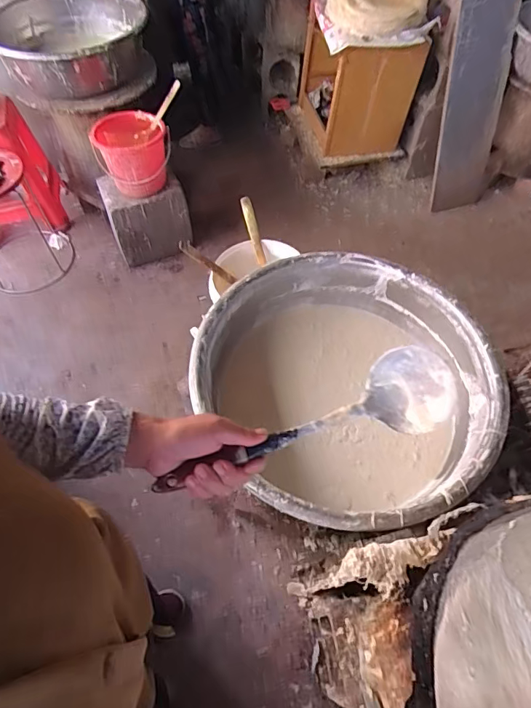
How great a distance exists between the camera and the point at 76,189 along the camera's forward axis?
1.996 meters

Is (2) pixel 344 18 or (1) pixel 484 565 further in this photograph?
(2) pixel 344 18

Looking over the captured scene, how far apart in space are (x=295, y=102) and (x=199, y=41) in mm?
568

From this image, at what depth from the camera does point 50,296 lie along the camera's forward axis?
1758 mm

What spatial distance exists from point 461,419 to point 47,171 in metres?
1.925

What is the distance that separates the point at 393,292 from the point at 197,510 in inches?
35.28

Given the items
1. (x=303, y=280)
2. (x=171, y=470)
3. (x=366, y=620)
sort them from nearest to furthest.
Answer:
(x=171, y=470)
(x=366, y=620)
(x=303, y=280)

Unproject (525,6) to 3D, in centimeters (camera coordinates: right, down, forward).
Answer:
(120.3, -161.0, 208.4)

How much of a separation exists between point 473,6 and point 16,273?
2148mm

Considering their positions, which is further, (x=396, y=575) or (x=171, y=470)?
(x=396, y=575)

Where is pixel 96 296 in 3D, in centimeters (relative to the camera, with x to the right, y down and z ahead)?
(-67.5, -23.1, 179.8)

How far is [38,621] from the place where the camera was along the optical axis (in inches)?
9.93

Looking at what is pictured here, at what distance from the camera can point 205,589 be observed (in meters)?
1.274

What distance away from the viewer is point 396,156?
7.301 ft

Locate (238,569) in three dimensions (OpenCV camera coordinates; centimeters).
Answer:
(-7.6, 62.0, 129.5)

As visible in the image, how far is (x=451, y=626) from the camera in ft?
1.574

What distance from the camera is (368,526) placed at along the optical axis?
693mm

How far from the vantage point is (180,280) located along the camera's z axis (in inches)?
72.63

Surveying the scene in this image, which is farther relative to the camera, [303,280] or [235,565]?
[235,565]

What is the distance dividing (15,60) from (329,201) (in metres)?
1.364

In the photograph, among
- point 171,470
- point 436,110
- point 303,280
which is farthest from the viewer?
point 436,110

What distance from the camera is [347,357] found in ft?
3.278

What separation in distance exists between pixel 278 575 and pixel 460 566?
87.3 cm
